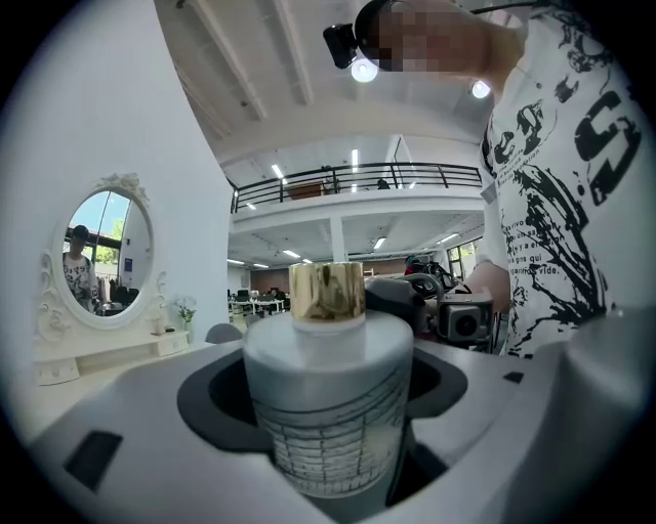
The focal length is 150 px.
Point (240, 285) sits 598.8 centimetres from the camera.
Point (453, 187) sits 296.2 centimetres from the camera.
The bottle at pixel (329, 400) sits 4.6 centimetres from the camera.
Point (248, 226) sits 344.4 centimetres from the camera.
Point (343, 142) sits 392.8 centimetres from the camera.
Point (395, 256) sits 562.8 centimetres from the camera.
